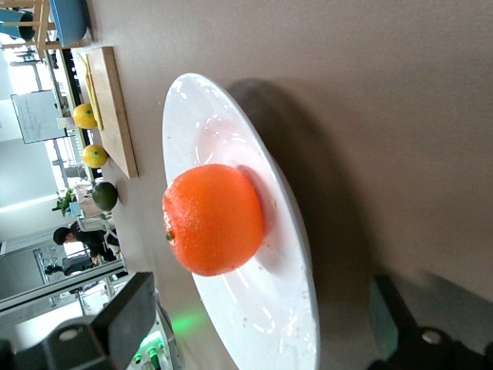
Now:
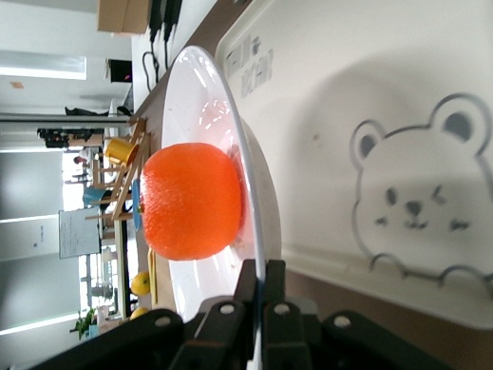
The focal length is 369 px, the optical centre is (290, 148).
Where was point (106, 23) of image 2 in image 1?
out of view
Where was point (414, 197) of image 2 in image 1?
out of view
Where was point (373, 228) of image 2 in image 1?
out of view
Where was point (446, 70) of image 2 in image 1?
out of view
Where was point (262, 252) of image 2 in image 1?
moved
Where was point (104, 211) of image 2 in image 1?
[30, 46]
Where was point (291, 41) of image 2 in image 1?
out of view
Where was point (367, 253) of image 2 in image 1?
out of view
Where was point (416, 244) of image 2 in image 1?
out of view
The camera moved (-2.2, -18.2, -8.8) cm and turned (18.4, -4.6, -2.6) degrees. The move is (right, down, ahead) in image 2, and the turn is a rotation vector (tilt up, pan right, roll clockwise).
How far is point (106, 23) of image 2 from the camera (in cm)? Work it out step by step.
Same point in image 1: out of view, so can't triangulate
Estimated depth ≈ 104.3 cm
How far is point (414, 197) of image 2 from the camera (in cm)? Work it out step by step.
Same point in image 1: out of view, so can't triangulate
Estimated depth ≈ 21.3 cm
